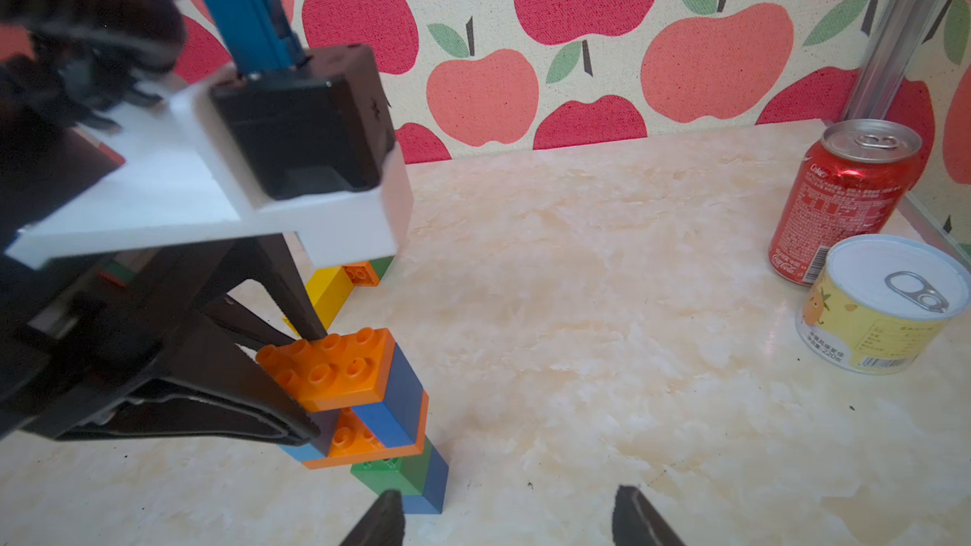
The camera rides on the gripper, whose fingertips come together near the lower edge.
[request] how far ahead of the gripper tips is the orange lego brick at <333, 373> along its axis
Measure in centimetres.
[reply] 6.3 cm or so.
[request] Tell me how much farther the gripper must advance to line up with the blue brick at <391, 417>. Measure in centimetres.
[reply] About 6.3 cm.
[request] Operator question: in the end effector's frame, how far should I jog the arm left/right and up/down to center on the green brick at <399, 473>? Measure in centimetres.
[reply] It's 6.4 cm to the left and 9.3 cm down in the gripper's frame.
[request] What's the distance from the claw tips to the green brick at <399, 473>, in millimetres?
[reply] Approximately 144 mm.
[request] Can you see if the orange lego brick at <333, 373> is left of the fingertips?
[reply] Yes.
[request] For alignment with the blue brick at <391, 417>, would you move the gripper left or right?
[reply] I'm going with left.
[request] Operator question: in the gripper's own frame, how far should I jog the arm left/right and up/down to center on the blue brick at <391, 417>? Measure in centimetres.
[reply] To center the blue brick at <391, 417> on the tool axis, the gripper moves 5.2 cm to the left and 2.8 cm down.
